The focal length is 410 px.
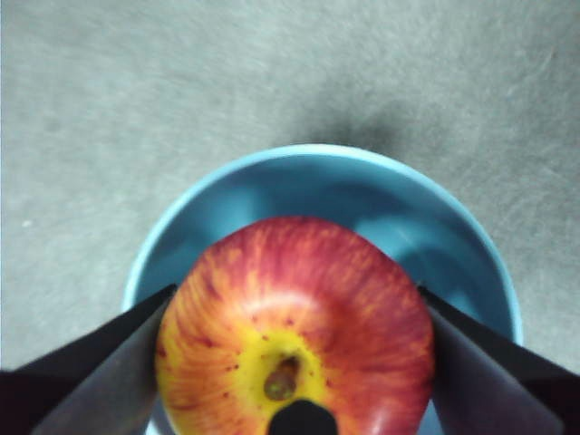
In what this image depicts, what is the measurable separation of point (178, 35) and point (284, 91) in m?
0.05

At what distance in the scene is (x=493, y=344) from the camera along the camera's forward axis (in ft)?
0.30

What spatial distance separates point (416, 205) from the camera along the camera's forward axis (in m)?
0.14

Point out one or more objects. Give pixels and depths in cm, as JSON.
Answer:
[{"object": "blue bowl", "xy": [227, 195], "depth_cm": 14.4}]

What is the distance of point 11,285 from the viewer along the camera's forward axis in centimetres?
20.1

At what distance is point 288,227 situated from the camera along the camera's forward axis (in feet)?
0.32

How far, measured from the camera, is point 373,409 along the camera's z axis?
0.09m

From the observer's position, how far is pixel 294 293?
0.09m

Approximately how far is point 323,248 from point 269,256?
0.041 feet

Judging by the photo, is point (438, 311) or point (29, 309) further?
point (29, 309)

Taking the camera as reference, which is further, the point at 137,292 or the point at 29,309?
the point at 29,309

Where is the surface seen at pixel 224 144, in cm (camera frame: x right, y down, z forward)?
(-3.3, -3.2, 18.3)

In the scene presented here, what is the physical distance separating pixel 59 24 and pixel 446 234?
0.19 metres

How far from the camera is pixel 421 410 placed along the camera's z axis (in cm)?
9.2

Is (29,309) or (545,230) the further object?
(29,309)

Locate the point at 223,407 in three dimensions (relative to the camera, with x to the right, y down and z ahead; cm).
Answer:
(-1.6, 4.1, 8.7)

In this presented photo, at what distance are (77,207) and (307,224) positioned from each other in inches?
5.61

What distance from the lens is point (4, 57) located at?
19.4cm
